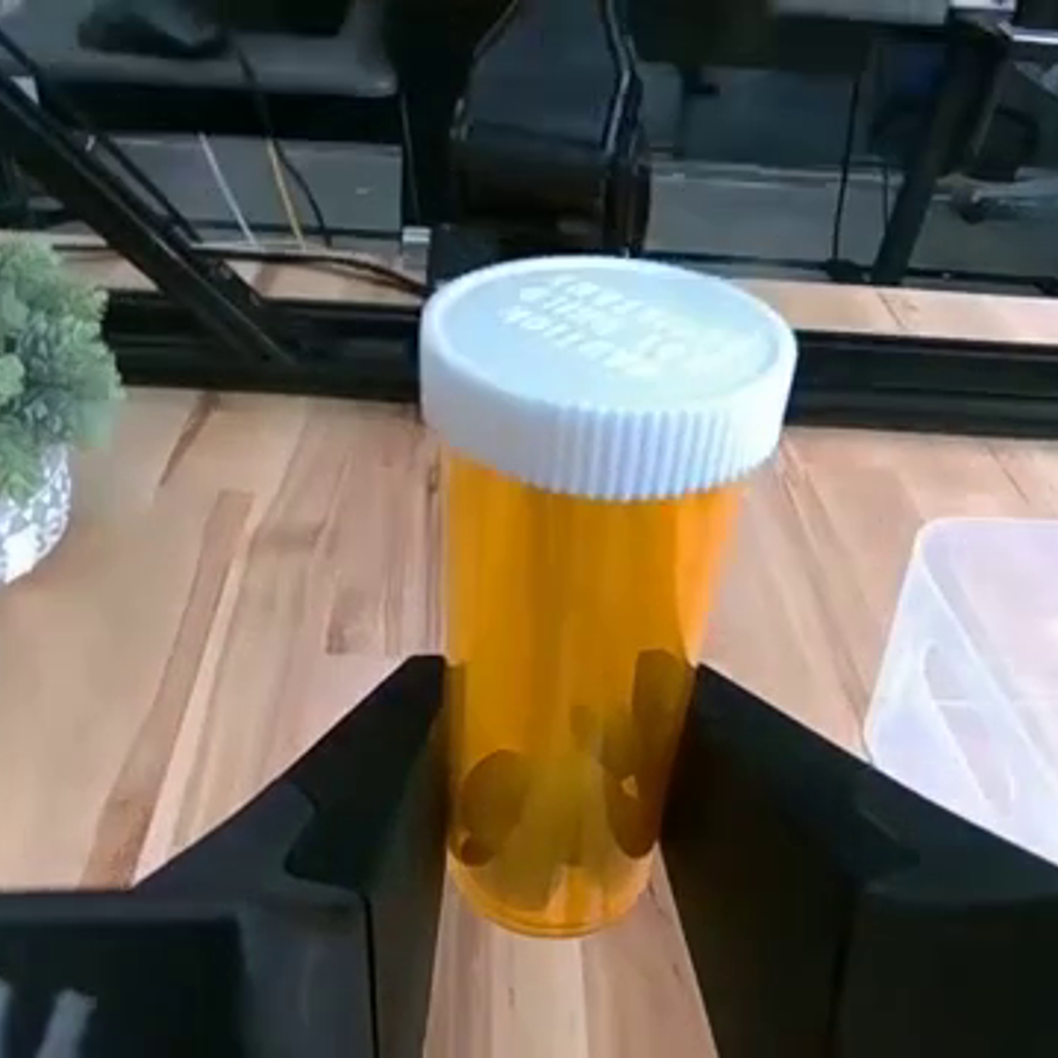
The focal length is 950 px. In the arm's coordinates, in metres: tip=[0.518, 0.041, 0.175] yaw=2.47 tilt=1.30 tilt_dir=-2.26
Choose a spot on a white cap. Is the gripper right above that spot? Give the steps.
White cap: pixel (609, 383)
Where the gripper would land: (567, 689)
Error right in the image ≈ -0.004 m
Error up in the image ≈ -0.016 m (measured in the arm's xy plane; from this camera angle, the point appears above the landing spot)
Image right, in the arm's axes = (cos(yaw), sin(yaw)) = (cos(2.47), sin(2.47)) = (-0.783, 0.622)
Image up, in the arm's axes = (-sin(yaw), cos(yaw)) = (-0.622, -0.783)
Move = error right × image right + error up × image up = -0.004 × (-0.783, 0.622) + (-0.016) × (-0.622, -0.783) = (0.013, 0.010) m
Target = tip + move = (0.518, 0.041) + (0.013, 0.010) = (0.531, 0.051) m
Length of the move = √(0.013² + 0.010²) = 0.016 m
Lined up (within 0.02 m)? 0.016 < 0.02, so yes
